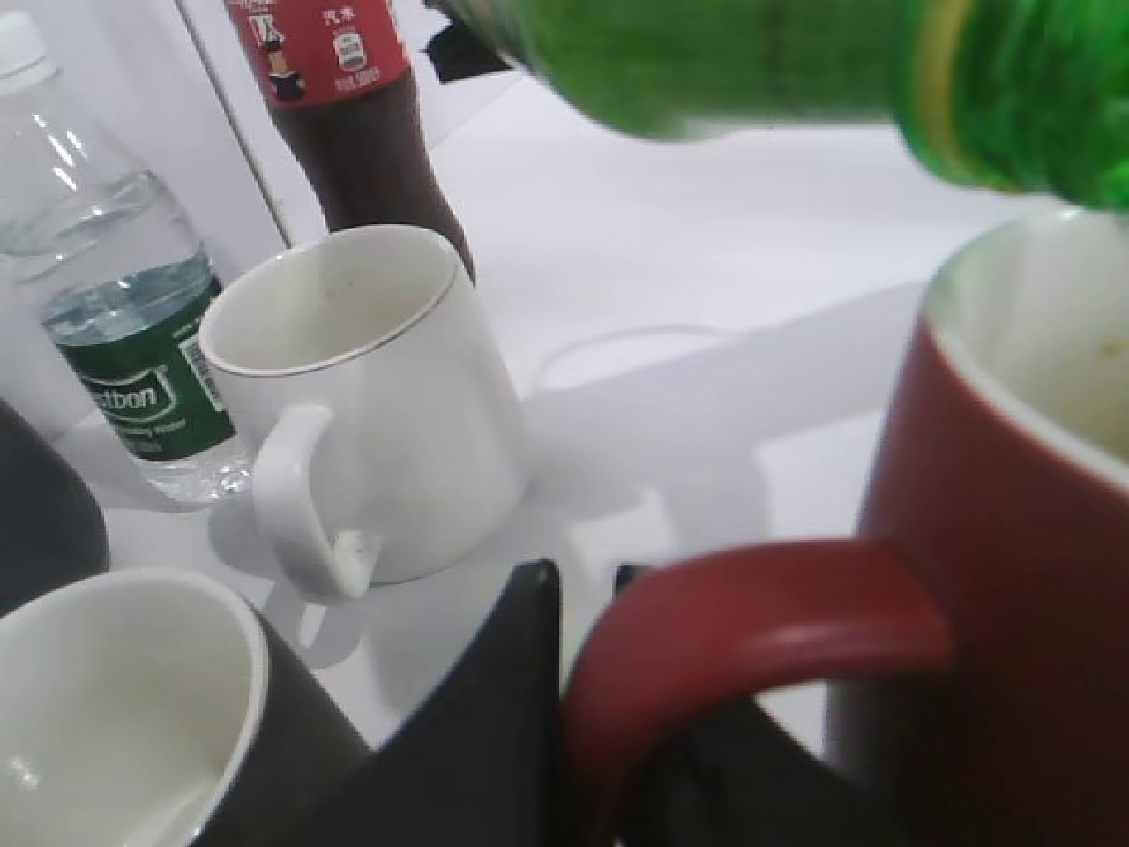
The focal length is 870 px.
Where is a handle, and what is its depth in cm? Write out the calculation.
Pixel: (330, 574)
Edges: (279, 423), (343, 598)
Apparent span = sqrt((343 - 279)^2 + (598 - 423)^2) = 186 px
Physical span: about 5.2 cm
Depth = focal length * physical span / apparent span = 870 * 5.2 / 186 = 24.3 cm
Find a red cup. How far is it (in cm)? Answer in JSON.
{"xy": [965, 627], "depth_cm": 7.0}
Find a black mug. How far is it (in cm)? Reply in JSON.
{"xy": [163, 719], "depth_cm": 20.7}
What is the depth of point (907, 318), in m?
0.335
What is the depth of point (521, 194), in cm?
49.8
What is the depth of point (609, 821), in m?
0.077
